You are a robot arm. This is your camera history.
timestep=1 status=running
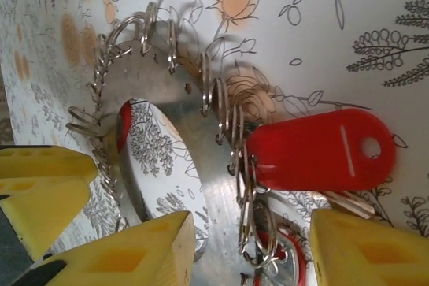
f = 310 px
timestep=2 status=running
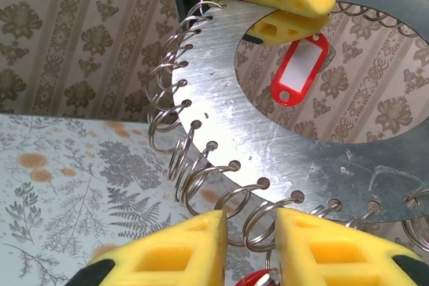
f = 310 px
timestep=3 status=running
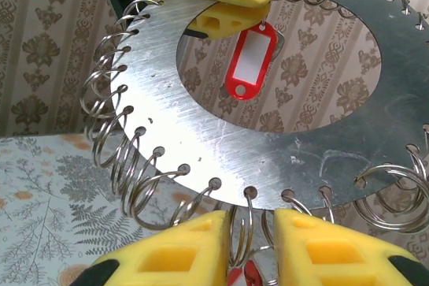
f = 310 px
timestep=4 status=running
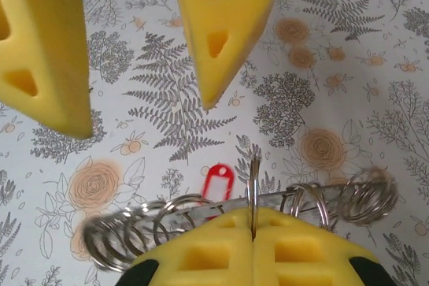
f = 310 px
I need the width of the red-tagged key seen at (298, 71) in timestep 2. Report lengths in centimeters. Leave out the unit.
2.1

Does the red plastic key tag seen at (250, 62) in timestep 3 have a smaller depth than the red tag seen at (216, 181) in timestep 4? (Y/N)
Y

